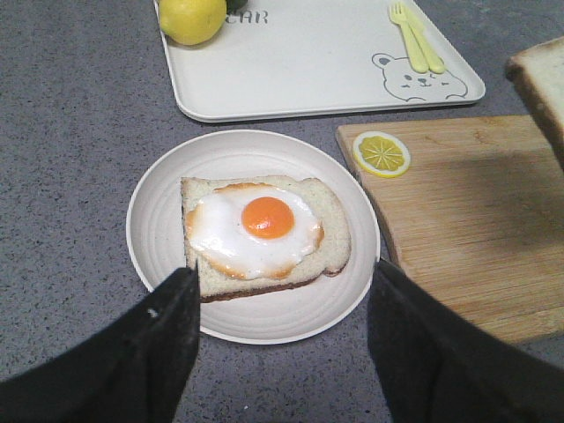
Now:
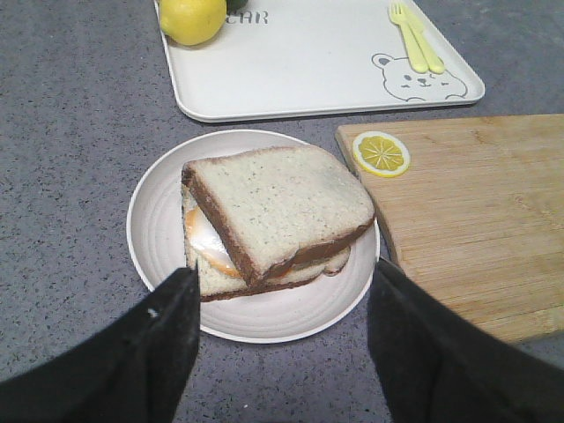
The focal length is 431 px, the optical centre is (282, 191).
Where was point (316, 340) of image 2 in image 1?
[316, 341]
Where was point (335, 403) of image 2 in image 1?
[335, 404]
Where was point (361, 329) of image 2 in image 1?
[362, 329]
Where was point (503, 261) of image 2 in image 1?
[504, 261]
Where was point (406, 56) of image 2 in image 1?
[406, 56]
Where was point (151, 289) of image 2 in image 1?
[150, 290]
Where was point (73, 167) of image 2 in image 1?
[72, 168]
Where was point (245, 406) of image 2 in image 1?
[245, 408]
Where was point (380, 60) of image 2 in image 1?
[380, 60]
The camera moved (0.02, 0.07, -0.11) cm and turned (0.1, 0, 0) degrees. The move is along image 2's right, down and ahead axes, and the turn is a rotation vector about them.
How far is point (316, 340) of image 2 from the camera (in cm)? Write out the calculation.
In image 1: (316, 341)
Lens distortion: small
With the camera's turn undone = (316, 341) rotated by (-0.1, 0, 0) degrees = (316, 342)
Disparity in y = 342 - 340 = 2 px, too small to triangulate
Depth ~ 31.7 cm
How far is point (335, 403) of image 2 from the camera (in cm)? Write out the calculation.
In image 1: (335, 404)
Lens distortion: small
With the camera's turn undone = (335, 404) rotated by (-0.1, 0, 0) degrees = (335, 405)
Disparity in y = 405 - 403 = 2 px, too small to triangulate
Depth ~ 29.3 cm
